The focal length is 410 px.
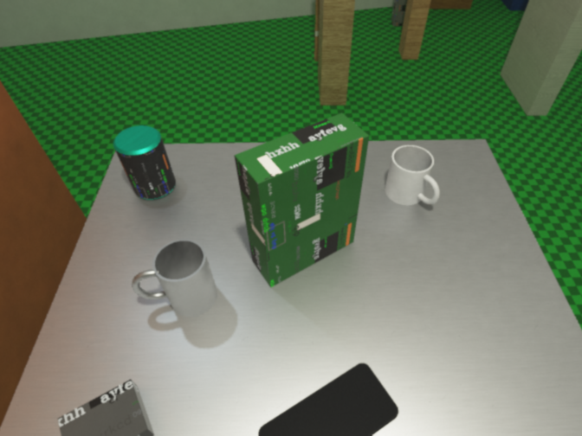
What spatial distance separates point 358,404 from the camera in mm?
492

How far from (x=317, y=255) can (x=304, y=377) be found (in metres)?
0.18

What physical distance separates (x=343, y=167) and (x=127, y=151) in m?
0.35

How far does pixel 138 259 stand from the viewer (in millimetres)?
655

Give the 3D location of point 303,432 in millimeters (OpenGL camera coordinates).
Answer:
(15, -251, -475)

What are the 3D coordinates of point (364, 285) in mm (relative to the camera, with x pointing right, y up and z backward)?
(111, -103, -610)

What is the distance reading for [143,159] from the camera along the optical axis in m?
0.67

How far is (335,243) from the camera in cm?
63.3

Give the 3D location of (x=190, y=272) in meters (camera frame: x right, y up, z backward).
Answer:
(-0.147, -0.080, -0.614)

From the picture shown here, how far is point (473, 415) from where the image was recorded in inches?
19.10

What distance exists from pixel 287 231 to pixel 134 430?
286mm

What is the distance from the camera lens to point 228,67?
8.002 ft

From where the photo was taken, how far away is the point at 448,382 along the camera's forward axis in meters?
0.51

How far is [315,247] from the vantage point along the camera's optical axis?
608 millimetres

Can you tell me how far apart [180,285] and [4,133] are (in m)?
0.49

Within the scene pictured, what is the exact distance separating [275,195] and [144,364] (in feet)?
0.94

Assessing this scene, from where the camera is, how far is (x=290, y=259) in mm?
589

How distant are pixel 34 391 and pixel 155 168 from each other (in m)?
0.35
